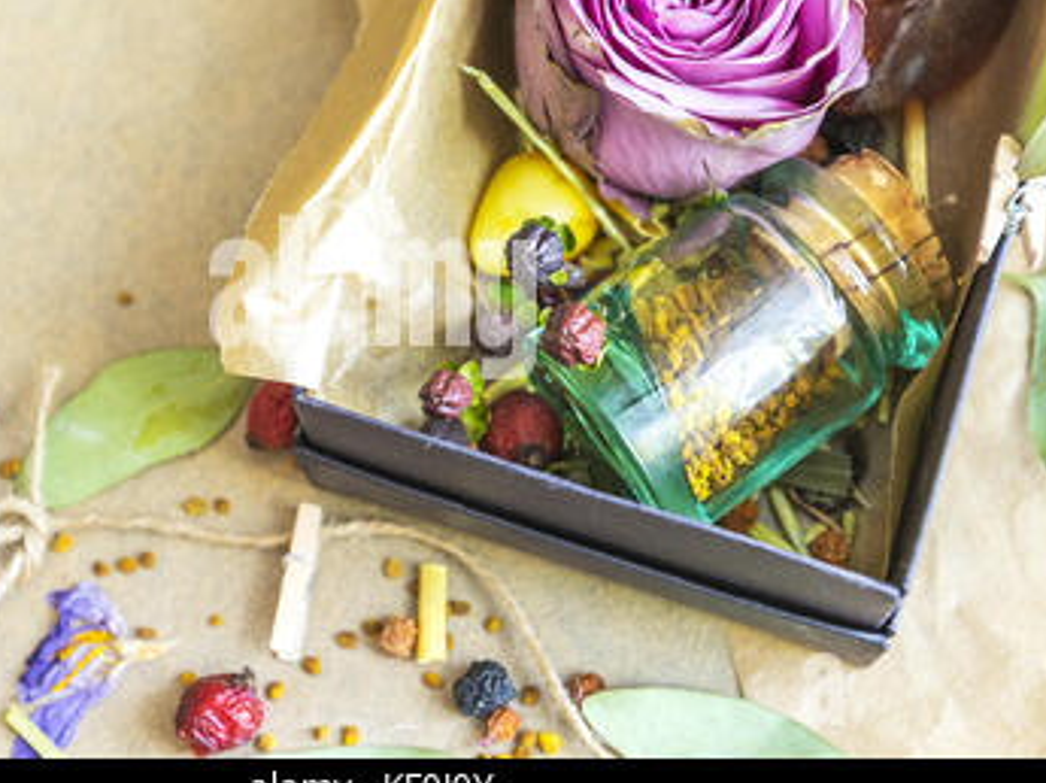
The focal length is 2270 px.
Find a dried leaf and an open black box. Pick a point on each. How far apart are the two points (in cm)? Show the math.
Dried leaf: pixel (698, 726), depth: about 36.3 cm
Open black box: pixel (644, 529), depth: about 34.0 cm
Offset in the image plane: about 3.6 cm
Depth offset = 36.3 - 34.0 = 2.3 cm
Straight-line distance = sqrt(offset in the image plane^2 + depth offset^2) = sqrt(3.6^2 + 2.3^2) = 4.3 cm
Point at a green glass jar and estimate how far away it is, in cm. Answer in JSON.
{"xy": [756, 335], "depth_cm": 34.2}
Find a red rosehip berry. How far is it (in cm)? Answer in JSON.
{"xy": [219, 714], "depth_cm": 35.9}
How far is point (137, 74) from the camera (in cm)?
40.7
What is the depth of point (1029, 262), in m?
0.38
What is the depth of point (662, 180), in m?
0.35
